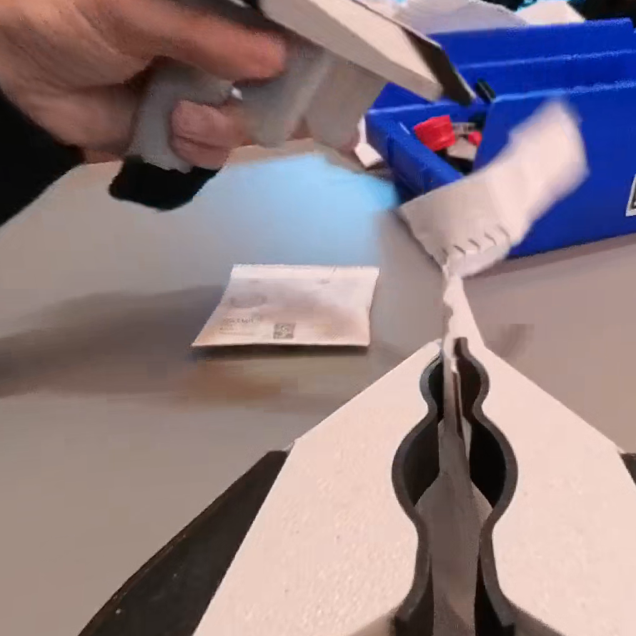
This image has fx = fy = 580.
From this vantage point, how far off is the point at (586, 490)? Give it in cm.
Approximately 7.7 centimeters

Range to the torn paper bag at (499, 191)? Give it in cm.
Approximately 18.1 centimeters

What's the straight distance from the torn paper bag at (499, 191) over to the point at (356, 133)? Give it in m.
Approximately 0.130 meters

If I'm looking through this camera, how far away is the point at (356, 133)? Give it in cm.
Approximately 29.6 centimeters

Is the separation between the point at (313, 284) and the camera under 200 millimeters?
No

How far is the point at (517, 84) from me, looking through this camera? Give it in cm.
Approximately 51.6 centimeters

